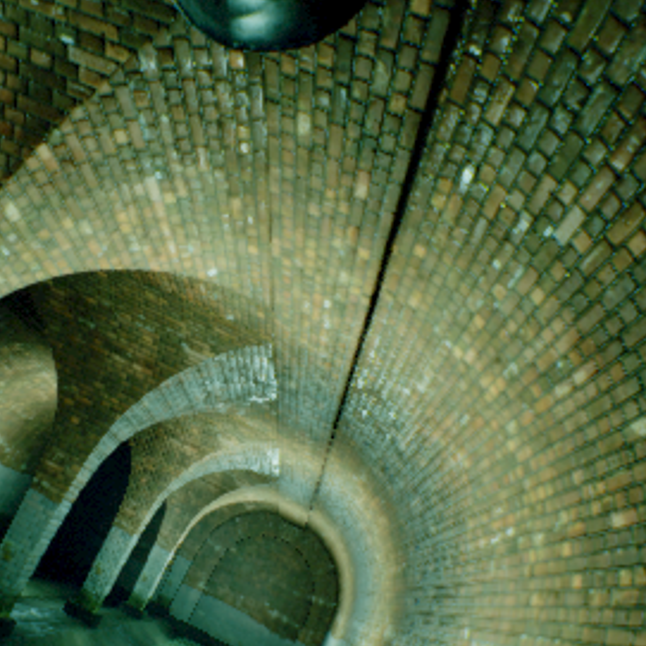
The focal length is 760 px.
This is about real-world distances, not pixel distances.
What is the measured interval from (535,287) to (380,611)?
30.3 feet

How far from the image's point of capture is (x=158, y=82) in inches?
165

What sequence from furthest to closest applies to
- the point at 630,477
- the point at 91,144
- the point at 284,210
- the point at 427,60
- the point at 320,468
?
the point at 320,468 → the point at 284,210 → the point at 91,144 → the point at 630,477 → the point at 427,60

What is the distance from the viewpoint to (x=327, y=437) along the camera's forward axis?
1046 cm

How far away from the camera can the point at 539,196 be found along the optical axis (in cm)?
380

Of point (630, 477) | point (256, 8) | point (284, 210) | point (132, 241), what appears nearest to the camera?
point (256, 8)

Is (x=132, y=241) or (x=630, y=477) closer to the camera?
(x=630, y=477)

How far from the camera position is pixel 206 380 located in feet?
31.1

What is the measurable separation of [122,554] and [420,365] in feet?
30.8

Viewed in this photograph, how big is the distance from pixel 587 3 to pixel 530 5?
0.24 meters

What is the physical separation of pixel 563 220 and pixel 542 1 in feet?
3.38

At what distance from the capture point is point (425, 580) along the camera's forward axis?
879cm

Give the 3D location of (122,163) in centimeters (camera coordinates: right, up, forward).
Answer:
(-131, 101, 484)

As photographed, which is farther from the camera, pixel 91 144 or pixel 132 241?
pixel 132 241

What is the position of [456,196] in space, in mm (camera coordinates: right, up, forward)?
(653, 642, 4322)

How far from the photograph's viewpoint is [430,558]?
28.1 feet

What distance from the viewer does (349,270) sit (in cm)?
553

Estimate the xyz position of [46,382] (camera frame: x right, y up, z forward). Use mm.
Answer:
(-6529, -1398, 16975)

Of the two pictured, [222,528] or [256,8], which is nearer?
[256,8]

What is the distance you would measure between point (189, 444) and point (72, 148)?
9.80 meters

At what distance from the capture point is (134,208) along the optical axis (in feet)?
17.6

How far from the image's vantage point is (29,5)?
401 cm

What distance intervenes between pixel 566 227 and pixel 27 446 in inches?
735
